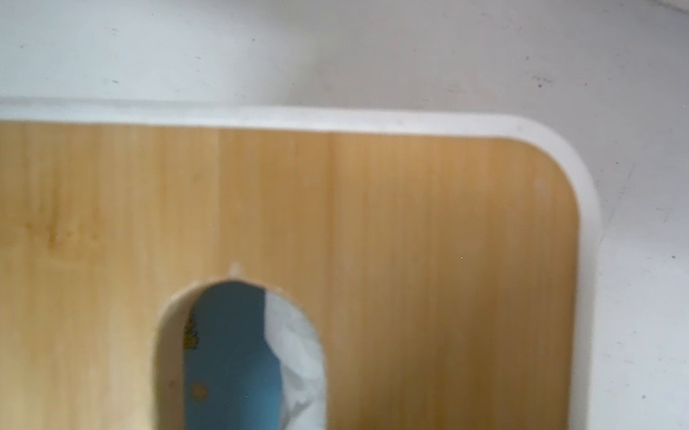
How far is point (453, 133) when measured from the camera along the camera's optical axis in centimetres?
7.0

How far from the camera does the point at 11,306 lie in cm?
9.3

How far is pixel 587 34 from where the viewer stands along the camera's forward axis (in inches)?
6.05

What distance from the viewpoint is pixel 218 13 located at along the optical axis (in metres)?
0.192

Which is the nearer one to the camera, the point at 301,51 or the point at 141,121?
the point at 141,121

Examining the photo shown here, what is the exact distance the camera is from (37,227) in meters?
0.091

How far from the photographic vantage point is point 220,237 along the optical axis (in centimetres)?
8.3

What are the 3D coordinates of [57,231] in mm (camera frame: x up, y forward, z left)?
(-3, 90, 50)

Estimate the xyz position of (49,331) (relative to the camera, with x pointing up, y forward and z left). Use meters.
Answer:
(-0.020, 0.091, 0.052)

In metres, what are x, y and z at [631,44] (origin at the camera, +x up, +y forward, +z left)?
(0.065, 0.149, -0.116)

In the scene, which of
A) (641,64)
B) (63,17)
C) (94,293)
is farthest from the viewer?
(63,17)

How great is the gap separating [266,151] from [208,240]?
0.061ft

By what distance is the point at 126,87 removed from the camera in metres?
0.205

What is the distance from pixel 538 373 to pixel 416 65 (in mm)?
134

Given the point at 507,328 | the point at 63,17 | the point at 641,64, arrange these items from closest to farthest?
the point at 507,328 < the point at 641,64 < the point at 63,17

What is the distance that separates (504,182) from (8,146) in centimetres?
9.0

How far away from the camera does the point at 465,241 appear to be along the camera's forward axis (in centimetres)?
7.0

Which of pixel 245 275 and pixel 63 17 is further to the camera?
pixel 63 17

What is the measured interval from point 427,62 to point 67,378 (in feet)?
0.477

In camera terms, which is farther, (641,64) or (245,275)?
(641,64)

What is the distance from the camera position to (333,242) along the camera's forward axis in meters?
0.076

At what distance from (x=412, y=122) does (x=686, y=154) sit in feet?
0.484
